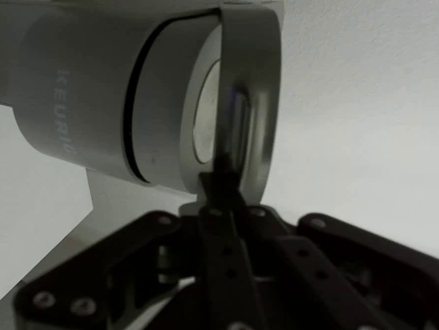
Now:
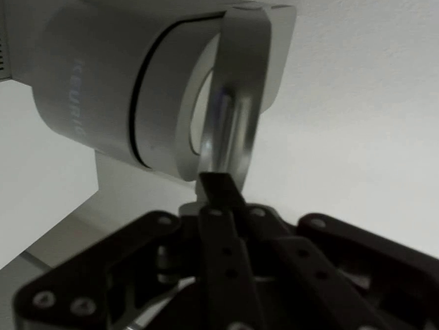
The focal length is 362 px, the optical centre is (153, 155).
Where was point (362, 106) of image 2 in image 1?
[356, 98]
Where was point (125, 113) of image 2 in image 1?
[119, 125]
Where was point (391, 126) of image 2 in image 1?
[388, 116]
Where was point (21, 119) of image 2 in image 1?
[7, 144]
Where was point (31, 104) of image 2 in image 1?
[15, 127]
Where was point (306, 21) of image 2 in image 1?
[291, 17]
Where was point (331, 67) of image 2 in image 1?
[321, 62]
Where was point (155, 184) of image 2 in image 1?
[152, 198]
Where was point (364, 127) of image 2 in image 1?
[361, 120]
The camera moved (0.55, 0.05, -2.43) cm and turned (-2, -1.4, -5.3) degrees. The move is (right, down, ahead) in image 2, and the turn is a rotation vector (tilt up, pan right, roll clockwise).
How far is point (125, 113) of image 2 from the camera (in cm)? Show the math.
Match in image 1: (119, 125)
Lens distortion: small
Without the rotation = (119, 125) rotated by (2, 1.4, 5.3) degrees = (131, 110)
Parallax in x = 131 - 125 = 6 px, too small to triangulate
Estimated depth: about 22.5 cm
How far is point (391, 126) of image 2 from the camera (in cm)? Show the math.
Match in image 1: (388, 116)
Lens distortion: small
Without the rotation = (388, 116) rotated by (2, 1.4, 5.3) degrees = (405, 125)
Parallax in x = 405 - 391 = 14 px
Pixels from centre = 405 - 153 = 252 px
Depth = (focal length * move right - pixels from centre * move ahead) / parallax = (362 * 0.55 - 252 * (-2.43)) / 14 = (199.1 - (-612.36)) / 14 = 811.46 / 14 = 58.0 cm
